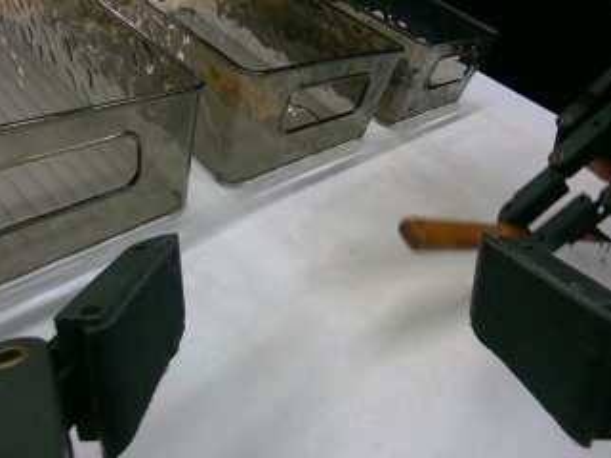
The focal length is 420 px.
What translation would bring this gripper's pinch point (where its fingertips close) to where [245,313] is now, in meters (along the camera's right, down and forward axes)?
(-0.036, 0.033, 0.083)

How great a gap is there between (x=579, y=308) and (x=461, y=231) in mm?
132

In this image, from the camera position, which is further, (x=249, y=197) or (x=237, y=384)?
(x=249, y=197)

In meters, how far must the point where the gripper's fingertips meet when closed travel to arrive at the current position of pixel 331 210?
0.157

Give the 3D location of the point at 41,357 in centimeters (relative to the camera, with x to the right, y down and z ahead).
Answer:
(-4.0, 2.0, 6.2)

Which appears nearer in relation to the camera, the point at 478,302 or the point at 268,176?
the point at 478,302

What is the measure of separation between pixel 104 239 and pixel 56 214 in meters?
0.034

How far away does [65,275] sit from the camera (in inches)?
7.22

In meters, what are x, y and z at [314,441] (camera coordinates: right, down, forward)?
(0.003, 0.084, 0.164)

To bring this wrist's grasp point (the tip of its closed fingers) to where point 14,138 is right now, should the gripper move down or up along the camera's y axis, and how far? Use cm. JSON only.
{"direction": "up", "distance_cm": 3.8}

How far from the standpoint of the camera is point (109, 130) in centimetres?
16.0

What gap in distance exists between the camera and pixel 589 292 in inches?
2.84

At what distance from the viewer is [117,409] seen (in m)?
0.069

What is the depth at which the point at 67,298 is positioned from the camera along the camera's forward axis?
0.579ft

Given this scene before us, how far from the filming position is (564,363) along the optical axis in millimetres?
74

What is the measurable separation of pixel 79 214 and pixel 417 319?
0.174 metres

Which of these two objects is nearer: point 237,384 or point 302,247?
point 237,384

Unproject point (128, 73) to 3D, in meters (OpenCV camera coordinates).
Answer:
(-0.097, -0.086, 0.224)

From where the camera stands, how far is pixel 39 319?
6.56 inches

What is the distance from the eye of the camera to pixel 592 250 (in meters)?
0.324

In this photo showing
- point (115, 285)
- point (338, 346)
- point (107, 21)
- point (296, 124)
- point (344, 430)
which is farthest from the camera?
point (296, 124)

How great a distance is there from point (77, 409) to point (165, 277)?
0.030 m

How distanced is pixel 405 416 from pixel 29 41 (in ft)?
1.152

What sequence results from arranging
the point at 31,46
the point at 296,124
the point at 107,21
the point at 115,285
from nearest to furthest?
1. the point at 115,285
2. the point at 107,21
3. the point at 296,124
4. the point at 31,46

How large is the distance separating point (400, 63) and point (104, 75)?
0.227 m

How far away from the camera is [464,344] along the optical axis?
221 millimetres

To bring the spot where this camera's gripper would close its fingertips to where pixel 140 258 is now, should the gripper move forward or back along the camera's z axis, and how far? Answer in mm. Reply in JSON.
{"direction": "back", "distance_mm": 27}
